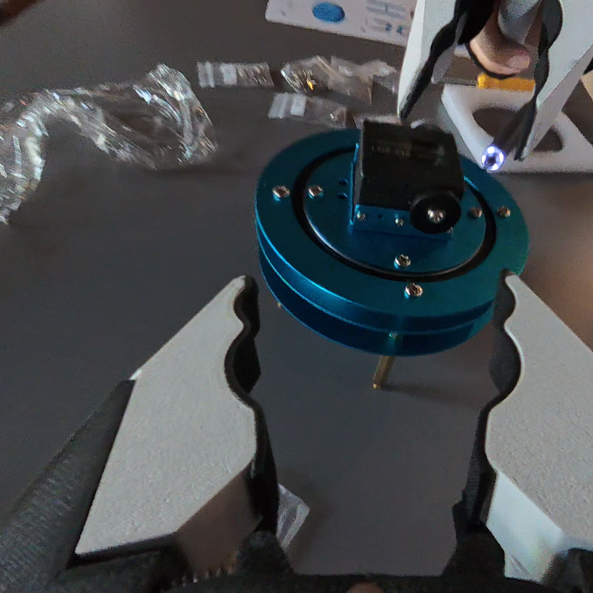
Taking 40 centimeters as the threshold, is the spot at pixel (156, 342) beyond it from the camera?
No.
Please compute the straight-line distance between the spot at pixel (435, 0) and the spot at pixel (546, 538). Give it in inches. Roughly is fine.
9 inches.
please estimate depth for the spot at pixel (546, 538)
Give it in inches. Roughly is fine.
2 inches.
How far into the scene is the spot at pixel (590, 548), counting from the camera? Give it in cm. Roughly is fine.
5 centimeters.
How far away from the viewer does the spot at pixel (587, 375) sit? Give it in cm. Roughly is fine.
8 centimeters.
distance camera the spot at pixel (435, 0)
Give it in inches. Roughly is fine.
8 inches.
